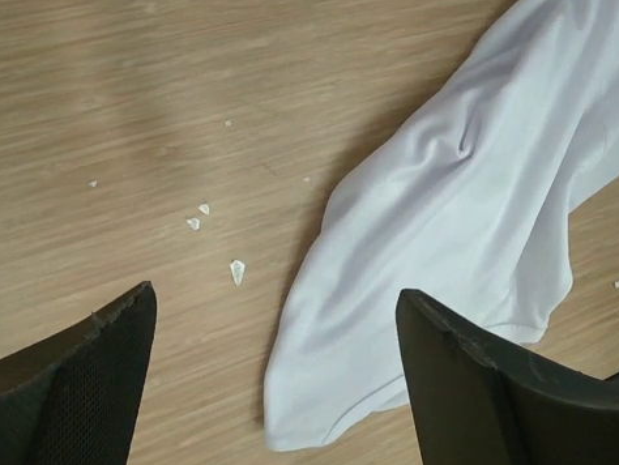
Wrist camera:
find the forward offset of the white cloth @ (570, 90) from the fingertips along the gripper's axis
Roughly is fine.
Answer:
20 cm.
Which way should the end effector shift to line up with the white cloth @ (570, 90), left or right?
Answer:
Right.
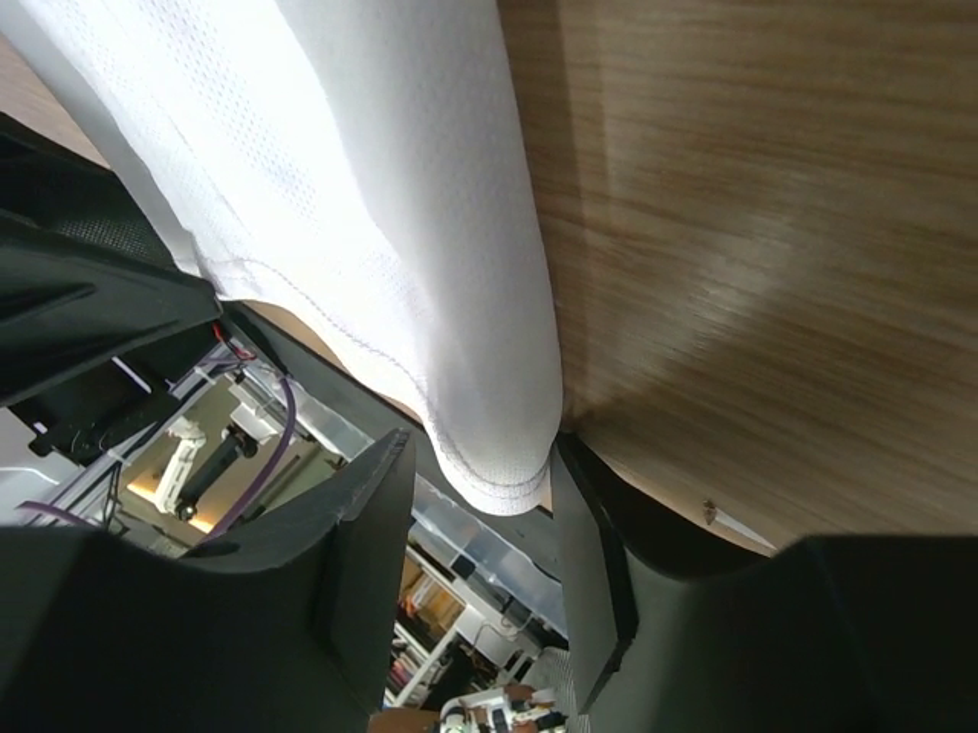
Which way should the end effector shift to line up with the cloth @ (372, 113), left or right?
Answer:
Left.
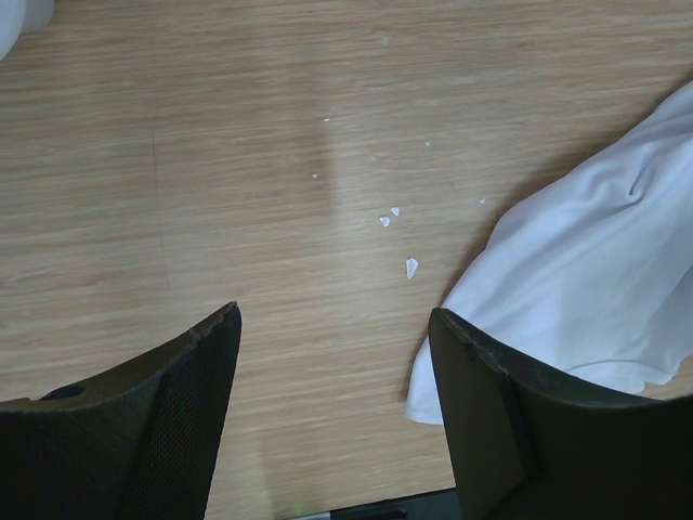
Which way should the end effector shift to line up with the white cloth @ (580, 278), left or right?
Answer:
Right.
